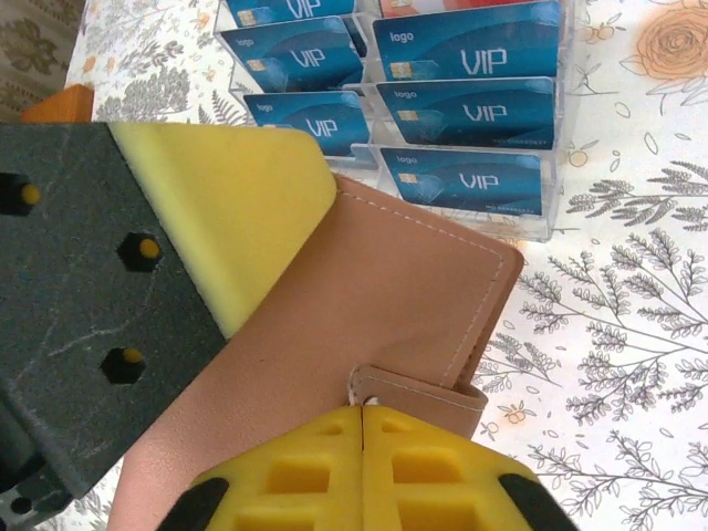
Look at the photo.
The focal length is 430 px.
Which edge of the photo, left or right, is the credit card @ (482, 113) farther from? left
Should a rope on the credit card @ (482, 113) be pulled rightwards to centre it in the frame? no
